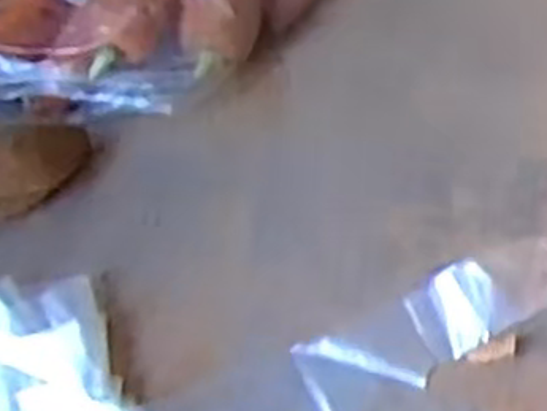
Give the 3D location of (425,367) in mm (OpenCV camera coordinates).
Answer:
(76, 81, 575)

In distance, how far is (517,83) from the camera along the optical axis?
0.635m

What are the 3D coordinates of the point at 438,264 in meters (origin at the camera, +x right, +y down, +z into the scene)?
(0.085, 0.030, 0.592)

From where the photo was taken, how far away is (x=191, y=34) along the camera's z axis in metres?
0.634

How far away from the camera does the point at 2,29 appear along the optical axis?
2.165 feet

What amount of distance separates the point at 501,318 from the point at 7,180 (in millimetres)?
264

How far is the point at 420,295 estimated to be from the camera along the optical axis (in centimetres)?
58.8

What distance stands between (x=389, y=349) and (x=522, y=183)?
118 millimetres

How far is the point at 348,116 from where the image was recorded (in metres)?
0.644

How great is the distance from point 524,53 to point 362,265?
153mm

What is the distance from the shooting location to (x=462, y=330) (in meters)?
0.575

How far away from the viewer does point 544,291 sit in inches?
22.74

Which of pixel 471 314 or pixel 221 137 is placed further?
pixel 221 137

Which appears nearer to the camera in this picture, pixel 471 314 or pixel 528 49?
pixel 471 314

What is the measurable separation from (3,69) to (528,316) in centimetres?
30.9

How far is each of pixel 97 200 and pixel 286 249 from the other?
0.110m

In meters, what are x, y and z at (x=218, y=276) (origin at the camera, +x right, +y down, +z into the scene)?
(-0.029, 0.037, 0.609)

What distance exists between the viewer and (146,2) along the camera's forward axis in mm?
619

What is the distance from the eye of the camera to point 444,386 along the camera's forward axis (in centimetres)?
57.1

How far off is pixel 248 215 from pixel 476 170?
126 mm
